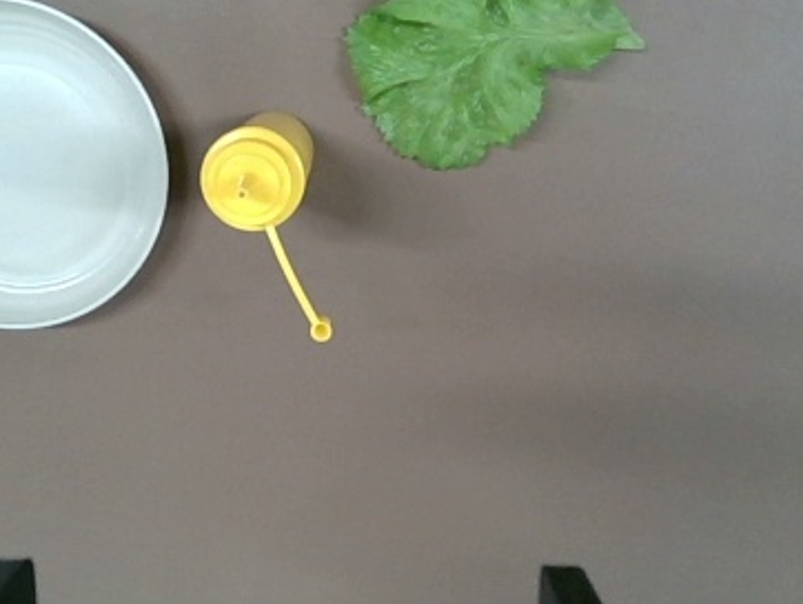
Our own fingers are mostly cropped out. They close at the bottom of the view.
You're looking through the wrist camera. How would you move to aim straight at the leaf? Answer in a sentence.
The planar move that aligns the end effector with the leaf is 77 mm to the right and 146 mm up.

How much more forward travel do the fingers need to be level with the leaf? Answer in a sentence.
To be level with the leaf, the gripper must still advance 360 mm.

